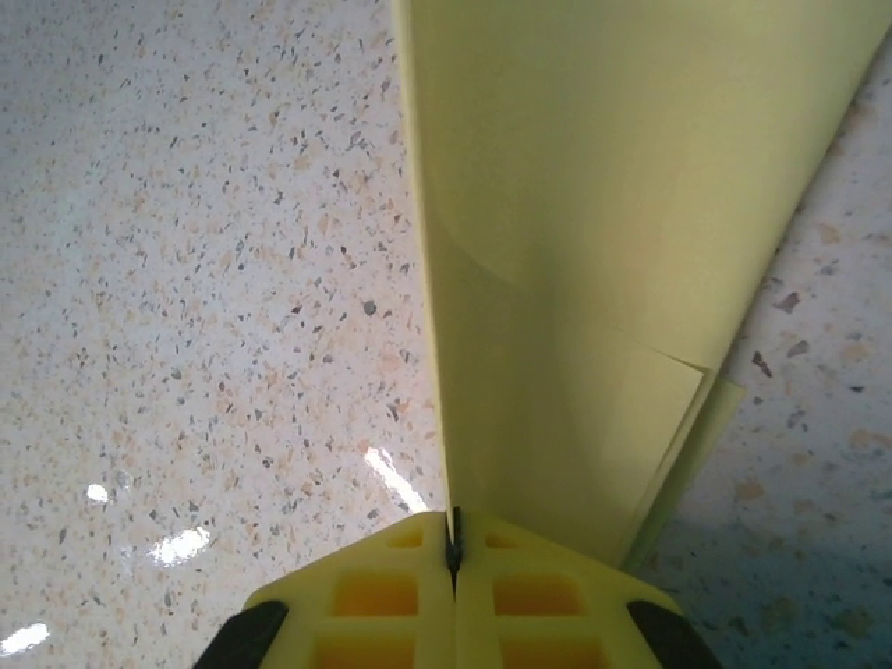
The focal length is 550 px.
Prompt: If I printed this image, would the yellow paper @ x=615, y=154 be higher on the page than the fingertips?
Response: Yes.

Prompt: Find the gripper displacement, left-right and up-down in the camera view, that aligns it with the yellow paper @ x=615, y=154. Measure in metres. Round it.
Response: Slide 0.03 meters right and 0.06 meters up.

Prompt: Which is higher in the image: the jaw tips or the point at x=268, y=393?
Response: In the image, the point at x=268, y=393 appears higher than the jaw tips.

